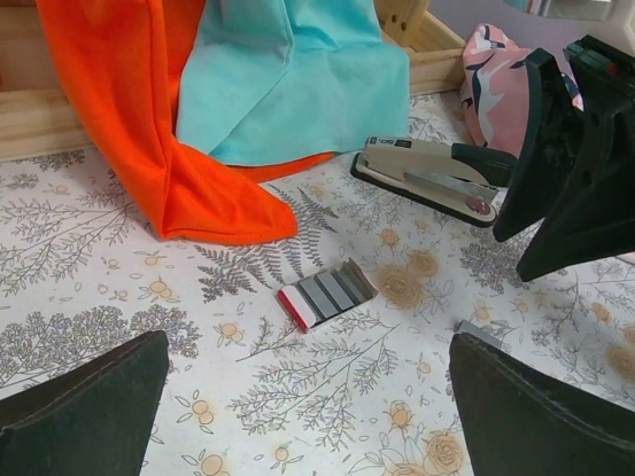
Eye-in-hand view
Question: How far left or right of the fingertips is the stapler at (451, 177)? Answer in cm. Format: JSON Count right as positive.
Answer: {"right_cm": 13.4}

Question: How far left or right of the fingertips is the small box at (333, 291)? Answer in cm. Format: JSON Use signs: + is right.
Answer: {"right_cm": 1.5}

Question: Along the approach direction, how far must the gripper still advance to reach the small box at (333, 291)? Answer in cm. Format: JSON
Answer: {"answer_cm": 16.0}

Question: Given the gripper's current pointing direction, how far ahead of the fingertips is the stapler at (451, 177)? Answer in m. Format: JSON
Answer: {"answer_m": 0.309}

